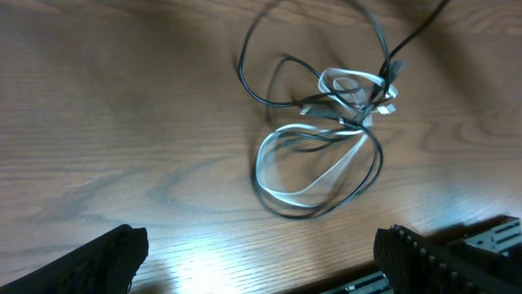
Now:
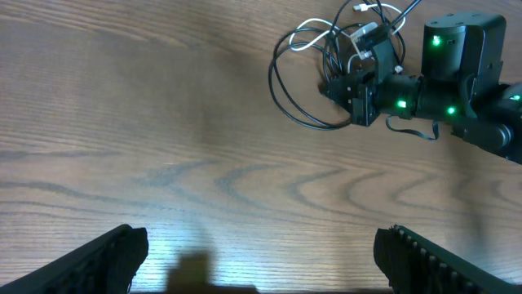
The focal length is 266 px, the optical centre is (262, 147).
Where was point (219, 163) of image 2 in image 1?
[148, 170]
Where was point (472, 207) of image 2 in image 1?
[439, 156]
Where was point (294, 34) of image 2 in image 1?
out of view
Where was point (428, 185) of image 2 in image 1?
[396, 143]
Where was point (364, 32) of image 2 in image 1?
moved
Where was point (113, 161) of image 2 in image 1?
out of view
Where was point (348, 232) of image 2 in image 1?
[320, 214]
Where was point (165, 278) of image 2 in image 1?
out of view
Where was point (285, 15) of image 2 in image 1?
out of view
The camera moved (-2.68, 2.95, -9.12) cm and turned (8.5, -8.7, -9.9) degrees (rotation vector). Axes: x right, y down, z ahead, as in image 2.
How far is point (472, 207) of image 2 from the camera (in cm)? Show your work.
Same point in image 1: (439, 156)
Lens distortion: small
Corrected for the turn = (439, 156) rotated by (-8.5, 8.7, 9.9) degrees = (502, 239)
Disparity in y = 239 − 207 = 32 px
Pixels from centre = 239 − 147 = 92 px
Depth = (focal length × move down − pixels from centre × move ahead) / disparity = (266 × 2.95 − 92 × (-9.12)) / 32 = (784.7 − (-839.04)) / 32 = 1623.74 / 32 = 50.7 cm
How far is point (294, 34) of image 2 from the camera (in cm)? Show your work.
Same point in image 1: out of view, so can't triangulate
Estimated depth ≈ 47.8 cm
